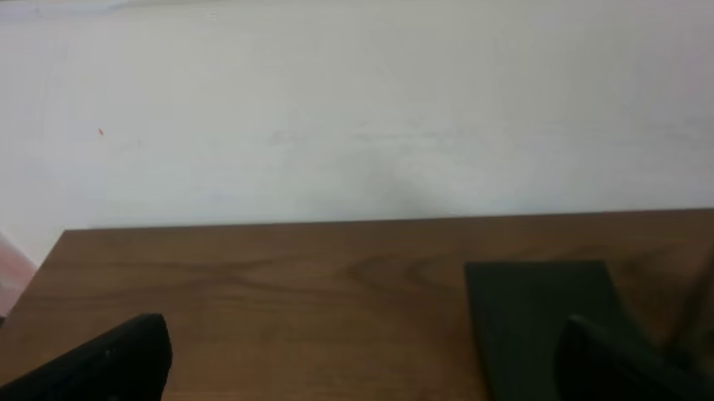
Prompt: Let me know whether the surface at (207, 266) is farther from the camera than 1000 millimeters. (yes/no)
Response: No

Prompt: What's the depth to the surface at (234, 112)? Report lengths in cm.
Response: That's 61 centimeters.

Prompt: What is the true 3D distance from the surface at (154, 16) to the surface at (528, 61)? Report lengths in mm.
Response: About 486 millimeters apart.

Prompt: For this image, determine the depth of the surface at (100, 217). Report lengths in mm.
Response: The surface at (100, 217) sits about 772 millimeters away.

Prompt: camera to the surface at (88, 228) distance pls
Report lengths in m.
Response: The surface at (88, 228) sits about 0.79 meters away.

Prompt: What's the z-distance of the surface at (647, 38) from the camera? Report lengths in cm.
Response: 51 centimeters.

